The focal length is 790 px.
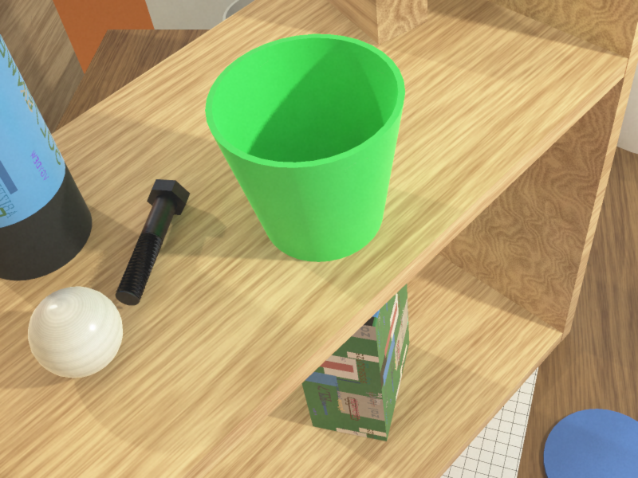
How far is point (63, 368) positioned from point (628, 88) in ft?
1.171

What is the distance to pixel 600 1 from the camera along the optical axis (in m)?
0.438

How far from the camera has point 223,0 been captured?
1184 mm

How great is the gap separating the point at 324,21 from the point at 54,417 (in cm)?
29.5

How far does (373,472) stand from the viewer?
2.012ft

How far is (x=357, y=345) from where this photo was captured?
1.714 ft

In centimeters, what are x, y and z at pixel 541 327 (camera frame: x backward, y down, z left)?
(-67.9, 7.7, -19.2)

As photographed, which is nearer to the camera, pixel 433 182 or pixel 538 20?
pixel 433 182

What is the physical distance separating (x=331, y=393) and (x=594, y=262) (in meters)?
0.302

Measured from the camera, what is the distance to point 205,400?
1.114 ft

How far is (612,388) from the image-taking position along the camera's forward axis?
2.138 ft

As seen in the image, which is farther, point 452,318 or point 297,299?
point 452,318

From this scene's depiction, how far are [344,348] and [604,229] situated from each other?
35.3cm

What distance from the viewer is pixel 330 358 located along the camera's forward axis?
0.546 metres

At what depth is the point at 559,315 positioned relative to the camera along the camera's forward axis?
2.164ft

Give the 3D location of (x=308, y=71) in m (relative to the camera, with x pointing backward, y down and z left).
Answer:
(-0.376, -0.080, 0.005)

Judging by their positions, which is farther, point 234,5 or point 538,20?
point 234,5
